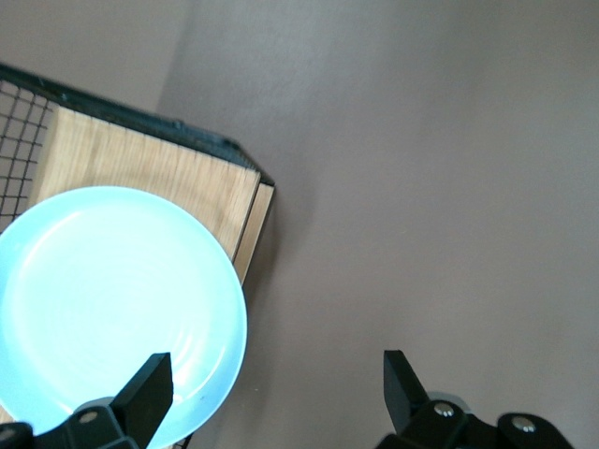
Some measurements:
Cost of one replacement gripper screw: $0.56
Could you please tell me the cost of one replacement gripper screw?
One replacement gripper screw costs $0.56.

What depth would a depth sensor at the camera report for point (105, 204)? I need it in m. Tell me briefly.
0.245m.

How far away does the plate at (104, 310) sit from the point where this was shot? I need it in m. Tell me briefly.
0.254m.

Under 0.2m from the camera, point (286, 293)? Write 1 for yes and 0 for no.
0

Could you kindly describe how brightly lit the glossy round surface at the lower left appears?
Very bright, almost overexposed

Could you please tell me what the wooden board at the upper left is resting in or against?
The wooden board is resting in or against a dark-framed holder with wire mesh.

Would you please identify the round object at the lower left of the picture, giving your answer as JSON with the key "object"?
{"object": "light blue plate"}

